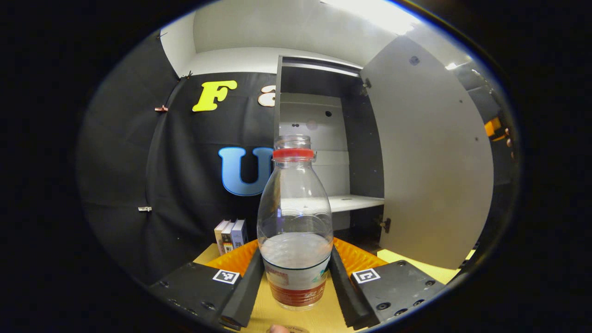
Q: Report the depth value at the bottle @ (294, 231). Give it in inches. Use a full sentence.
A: The bottle @ (294, 231) is at a depth of 3.6 inches.
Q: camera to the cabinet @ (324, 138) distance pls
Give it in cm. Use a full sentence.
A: From where the picture was taken, the cabinet @ (324, 138) is about 71.5 centimeters away.
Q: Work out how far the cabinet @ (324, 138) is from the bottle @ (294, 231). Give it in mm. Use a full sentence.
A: A straight line from the cabinet @ (324, 138) to the bottle @ (294, 231) would be 675 millimeters long.
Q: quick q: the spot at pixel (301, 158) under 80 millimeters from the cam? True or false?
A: False.
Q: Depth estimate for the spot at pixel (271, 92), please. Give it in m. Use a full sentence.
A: The camera sees the spot at pixel (271, 92) at a depth of 0.906 meters.
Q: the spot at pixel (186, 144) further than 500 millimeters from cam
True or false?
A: True.
